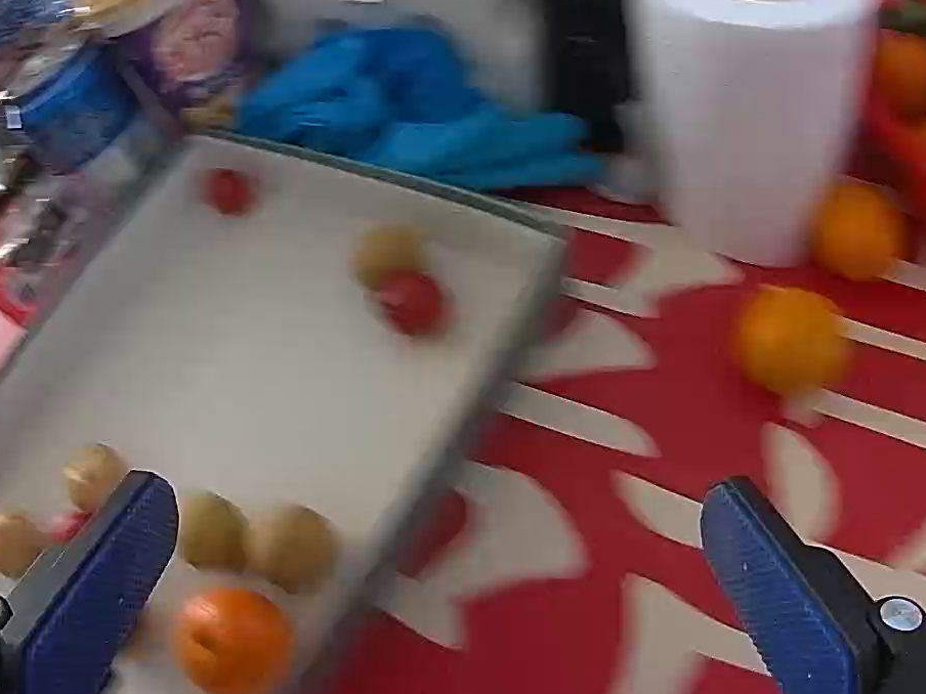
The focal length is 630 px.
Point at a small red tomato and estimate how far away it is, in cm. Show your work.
Location: (415, 304)
Endpoints: (398, 273), (429, 334)
Size in the image = sqrt((429 - 398)**2 + (334 - 273)**2) = 68 px
Real size ~ 2.5 cm
Depth = focal length * real size / size in the image = 630 * 2.5 / 68 = 23.2 cm
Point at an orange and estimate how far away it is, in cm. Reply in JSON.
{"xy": [233, 637], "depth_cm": 15.4}
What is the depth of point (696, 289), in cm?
21.5
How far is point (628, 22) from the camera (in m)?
0.206
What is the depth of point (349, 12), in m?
0.263
